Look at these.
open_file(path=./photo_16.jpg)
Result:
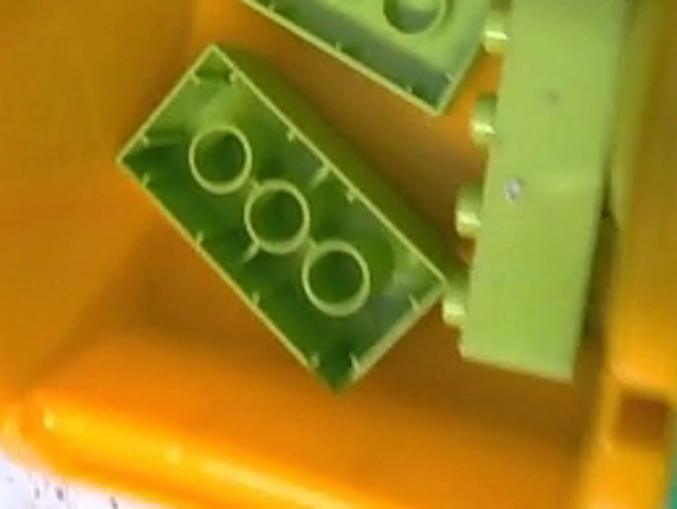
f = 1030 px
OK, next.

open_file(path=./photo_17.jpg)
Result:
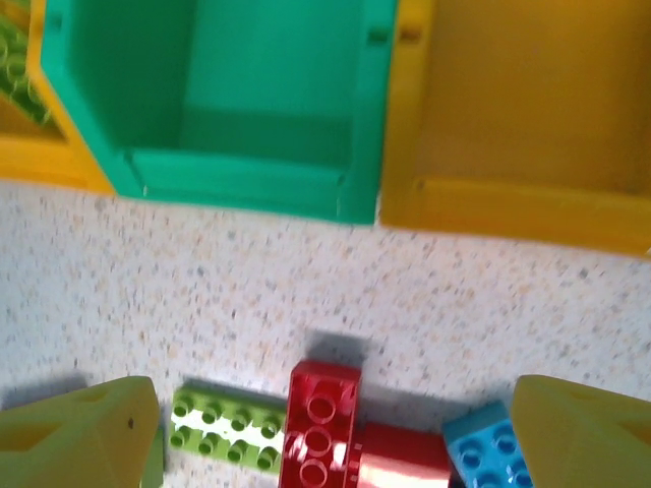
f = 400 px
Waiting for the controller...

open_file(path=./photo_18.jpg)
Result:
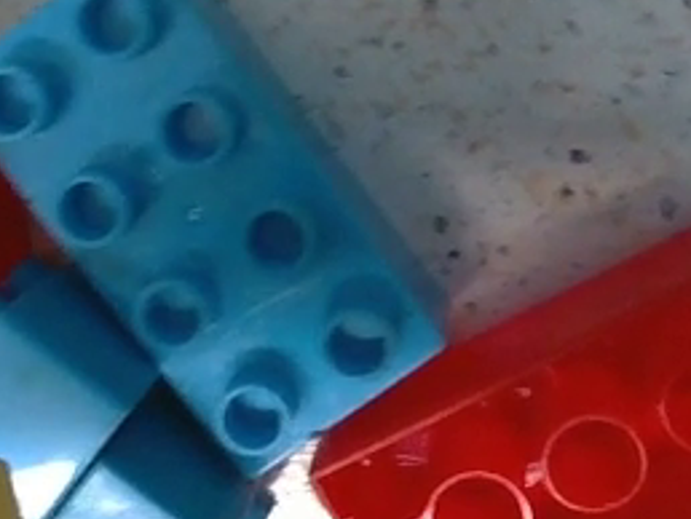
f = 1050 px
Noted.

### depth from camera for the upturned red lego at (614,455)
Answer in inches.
5.1

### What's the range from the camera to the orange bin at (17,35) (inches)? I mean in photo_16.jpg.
6.4

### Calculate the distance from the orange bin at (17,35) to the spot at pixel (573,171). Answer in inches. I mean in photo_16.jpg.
3.6

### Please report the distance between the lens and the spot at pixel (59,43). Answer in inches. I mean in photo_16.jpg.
6.9

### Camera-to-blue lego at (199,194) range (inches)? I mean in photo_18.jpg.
5.1

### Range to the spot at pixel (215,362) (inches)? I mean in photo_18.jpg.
5.3

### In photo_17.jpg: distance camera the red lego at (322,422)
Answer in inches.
7.2

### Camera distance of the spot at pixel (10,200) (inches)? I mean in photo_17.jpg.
9.3

